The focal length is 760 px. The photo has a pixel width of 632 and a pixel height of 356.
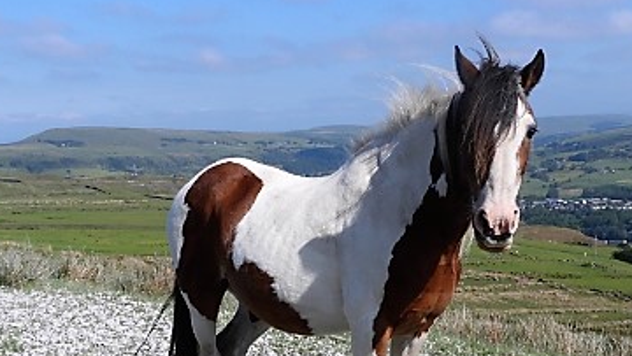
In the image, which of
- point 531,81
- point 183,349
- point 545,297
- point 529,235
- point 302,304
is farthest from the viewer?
point 529,235

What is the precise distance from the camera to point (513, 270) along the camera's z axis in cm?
4892

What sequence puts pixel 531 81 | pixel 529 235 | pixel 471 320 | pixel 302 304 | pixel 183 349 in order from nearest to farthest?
pixel 531 81, pixel 302 304, pixel 183 349, pixel 471 320, pixel 529 235

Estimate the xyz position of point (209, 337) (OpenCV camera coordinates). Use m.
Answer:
(-0.99, 1.51, 7.13)

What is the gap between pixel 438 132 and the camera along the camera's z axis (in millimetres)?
5367

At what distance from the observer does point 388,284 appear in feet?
18.1

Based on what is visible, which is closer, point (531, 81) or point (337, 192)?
point (531, 81)

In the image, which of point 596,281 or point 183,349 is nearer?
point 183,349

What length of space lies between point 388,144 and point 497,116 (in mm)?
1358

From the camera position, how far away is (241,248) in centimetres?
642

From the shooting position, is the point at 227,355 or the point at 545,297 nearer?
the point at 227,355

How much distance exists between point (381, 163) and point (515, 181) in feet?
4.76

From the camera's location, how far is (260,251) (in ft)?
20.4

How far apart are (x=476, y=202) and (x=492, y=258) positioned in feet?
168

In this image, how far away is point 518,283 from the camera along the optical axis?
1767 inches

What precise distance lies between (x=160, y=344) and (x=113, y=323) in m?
1.56

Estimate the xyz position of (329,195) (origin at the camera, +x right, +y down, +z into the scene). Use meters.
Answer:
(0.11, 0.14, 6.05)

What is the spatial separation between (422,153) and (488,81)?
84cm

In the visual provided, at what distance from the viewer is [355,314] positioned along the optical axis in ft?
18.5

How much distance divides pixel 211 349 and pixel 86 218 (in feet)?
221

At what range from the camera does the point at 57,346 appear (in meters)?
11.0

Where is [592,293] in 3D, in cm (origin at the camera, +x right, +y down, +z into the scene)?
(1560, 653, 4184)

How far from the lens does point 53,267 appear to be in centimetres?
1943
